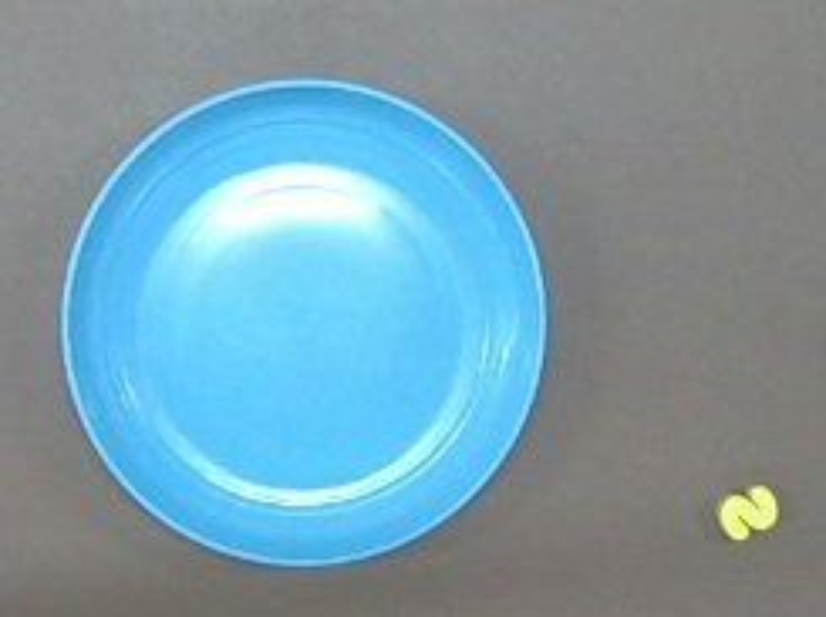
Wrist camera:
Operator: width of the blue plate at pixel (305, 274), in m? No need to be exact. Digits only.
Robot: 0.20
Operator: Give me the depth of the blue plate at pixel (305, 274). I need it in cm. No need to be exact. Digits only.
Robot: 55
